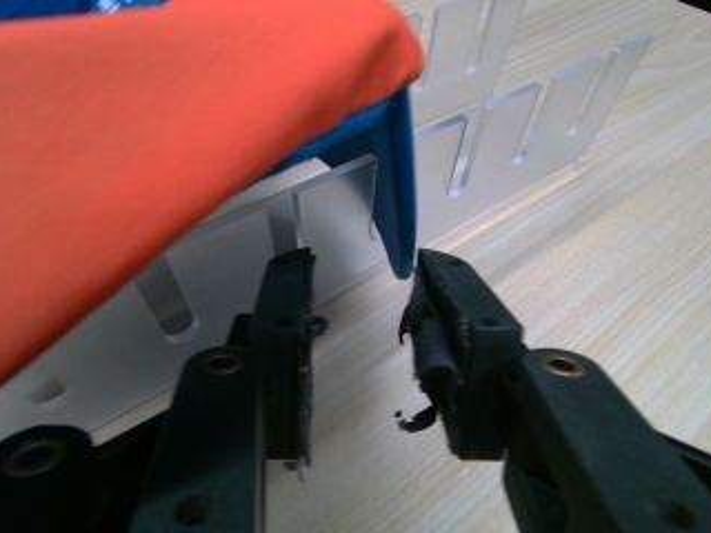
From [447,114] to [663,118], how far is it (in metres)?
0.132

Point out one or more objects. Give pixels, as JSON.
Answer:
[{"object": "clear slotted rack", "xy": [521, 123]}]

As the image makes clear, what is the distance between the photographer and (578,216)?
23.7 cm

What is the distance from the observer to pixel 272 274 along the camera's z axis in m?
0.097

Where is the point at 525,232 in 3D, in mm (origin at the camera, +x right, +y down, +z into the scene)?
(78, -16, 227)

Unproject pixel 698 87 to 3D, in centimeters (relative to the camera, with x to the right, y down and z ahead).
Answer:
(22.2, -11.6, 32.6)

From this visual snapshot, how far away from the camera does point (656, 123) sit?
0.294m

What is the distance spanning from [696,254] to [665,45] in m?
0.216

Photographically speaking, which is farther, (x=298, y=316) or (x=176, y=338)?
(x=176, y=338)

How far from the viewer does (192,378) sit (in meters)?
0.067

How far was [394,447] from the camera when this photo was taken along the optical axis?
160 millimetres

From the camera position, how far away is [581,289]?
0.684 ft

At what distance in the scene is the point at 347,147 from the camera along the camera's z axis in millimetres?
143

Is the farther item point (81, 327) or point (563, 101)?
point (563, 101)

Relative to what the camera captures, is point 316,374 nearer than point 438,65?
Yes

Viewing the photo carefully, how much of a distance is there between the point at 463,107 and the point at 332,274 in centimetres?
15.9

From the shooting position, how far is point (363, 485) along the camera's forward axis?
15.1cm

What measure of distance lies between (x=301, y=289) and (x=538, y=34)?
349 mm
